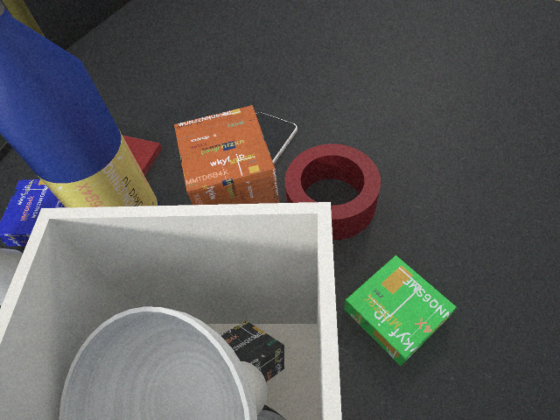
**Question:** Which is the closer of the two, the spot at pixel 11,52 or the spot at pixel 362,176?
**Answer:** the spot at pixel 11,52

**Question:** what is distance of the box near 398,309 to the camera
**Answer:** 429 mm

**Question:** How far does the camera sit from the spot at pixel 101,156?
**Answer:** 387 mm

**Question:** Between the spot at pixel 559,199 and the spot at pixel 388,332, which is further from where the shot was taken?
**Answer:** the spot at pixel 559,199

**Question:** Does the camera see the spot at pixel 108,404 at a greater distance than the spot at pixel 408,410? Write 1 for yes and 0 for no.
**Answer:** 0

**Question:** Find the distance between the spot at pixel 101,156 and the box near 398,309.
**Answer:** 326 mm

